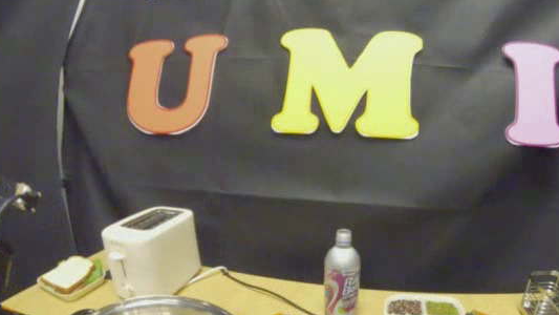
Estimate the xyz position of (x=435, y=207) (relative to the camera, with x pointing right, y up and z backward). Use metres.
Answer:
(0.371, -0.134, -0.732)

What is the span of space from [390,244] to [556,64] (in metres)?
0.693

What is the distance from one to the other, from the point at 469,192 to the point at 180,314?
697 millimetres

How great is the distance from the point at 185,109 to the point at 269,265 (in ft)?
1.730

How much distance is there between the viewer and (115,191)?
973mm

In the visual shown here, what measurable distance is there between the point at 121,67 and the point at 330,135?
28.07 inches

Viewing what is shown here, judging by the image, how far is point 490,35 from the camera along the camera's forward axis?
0.685 m

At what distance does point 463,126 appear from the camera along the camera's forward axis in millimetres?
710

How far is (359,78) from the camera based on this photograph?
81.0 cm

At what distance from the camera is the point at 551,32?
2.000ft

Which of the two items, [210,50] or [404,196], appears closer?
[404,196]

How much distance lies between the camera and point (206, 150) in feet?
2.943

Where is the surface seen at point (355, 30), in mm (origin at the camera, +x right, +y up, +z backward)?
(177, 382, -816)

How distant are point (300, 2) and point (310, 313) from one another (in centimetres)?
86.9

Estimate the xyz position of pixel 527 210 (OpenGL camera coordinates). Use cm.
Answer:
(59.5, -13.9, -64.5)

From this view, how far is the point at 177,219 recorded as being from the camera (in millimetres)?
719

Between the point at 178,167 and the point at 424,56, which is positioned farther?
the point at 178,167

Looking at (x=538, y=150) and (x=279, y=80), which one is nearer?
(x=538, y=150)

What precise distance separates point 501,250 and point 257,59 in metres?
0.850

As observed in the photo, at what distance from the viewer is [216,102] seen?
88.5 centimetres

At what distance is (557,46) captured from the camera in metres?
0.603
